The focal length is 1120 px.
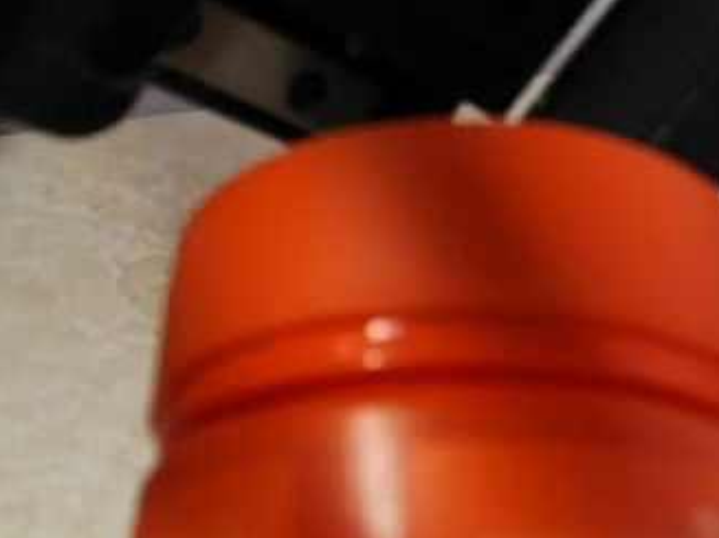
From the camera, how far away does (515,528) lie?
0.06 meters

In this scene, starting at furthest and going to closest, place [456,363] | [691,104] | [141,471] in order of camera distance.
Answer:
[141,471] → [691,104] → [456,363]

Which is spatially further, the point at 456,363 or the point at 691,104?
the point at 691,104

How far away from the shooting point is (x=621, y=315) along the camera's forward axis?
0.224 feet

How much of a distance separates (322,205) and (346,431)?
16 mm

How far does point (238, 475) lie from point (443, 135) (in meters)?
0.03

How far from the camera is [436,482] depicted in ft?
0.20

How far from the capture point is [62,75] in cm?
9.9

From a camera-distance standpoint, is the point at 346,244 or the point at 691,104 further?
the point at 691,104

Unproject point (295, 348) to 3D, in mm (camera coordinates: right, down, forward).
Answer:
(-4, 5, 70)

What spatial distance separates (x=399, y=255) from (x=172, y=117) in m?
0.66

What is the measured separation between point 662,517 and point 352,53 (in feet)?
0.27

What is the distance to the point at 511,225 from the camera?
6.9cm

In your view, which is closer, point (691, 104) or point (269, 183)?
point (269, 183)

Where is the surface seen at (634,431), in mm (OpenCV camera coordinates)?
(16, 10, 65)

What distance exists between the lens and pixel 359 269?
0.229ft

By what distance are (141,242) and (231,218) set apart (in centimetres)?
50.9

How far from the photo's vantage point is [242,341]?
0.239 ft

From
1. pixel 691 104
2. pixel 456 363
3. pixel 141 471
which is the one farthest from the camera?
pixel 141 471

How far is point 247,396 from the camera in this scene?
0.07m

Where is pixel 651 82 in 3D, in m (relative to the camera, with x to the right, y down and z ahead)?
(0.033, -0.021, 0.124)

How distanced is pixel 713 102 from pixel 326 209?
6.5 cm

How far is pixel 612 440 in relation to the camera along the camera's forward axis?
0.06 meters
